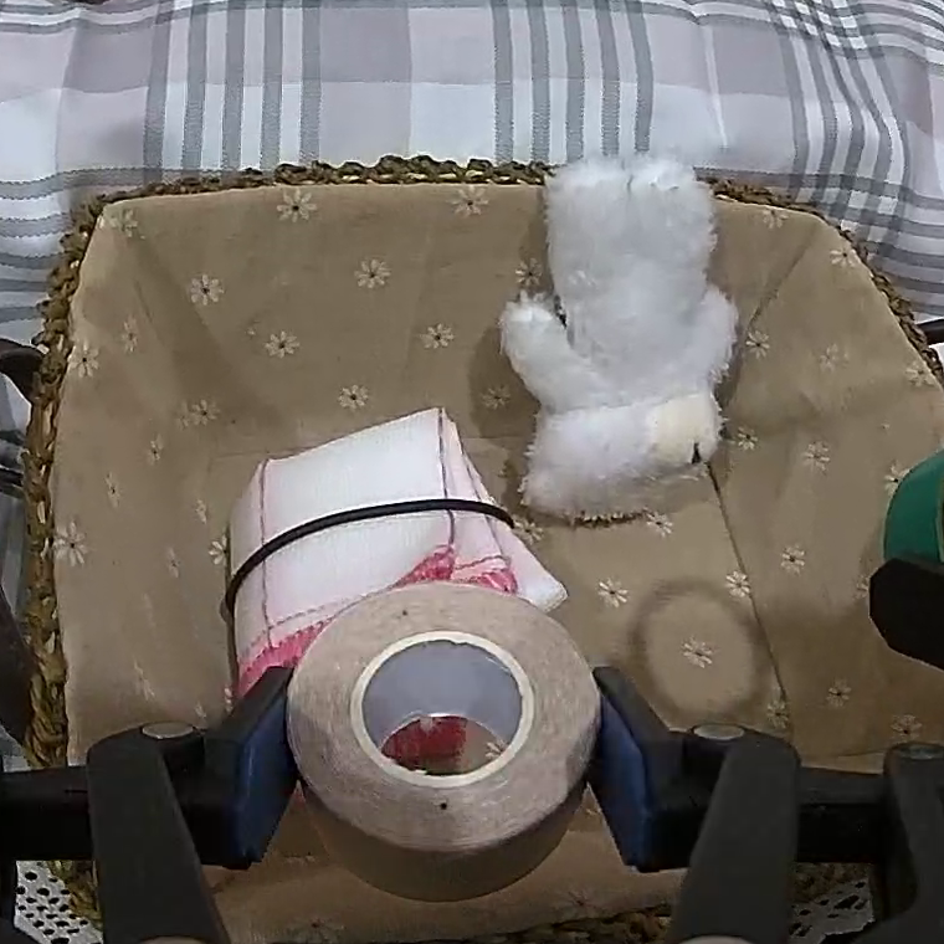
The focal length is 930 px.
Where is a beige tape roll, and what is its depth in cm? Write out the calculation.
Location: (478, 658)
Edges: (291, 742), (593, 742)
Size in the image = 593 - 291 = 302 px
True size ≈ 4.3 cm
Depth = focal length * true size / size in the image = 930 * 4.3 / 302 = 13.2 cm
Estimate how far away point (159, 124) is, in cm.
22.1
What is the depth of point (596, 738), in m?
0.13
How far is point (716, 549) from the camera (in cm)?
30.2
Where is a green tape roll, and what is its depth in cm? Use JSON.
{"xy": [934, 518], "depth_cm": 15.5}
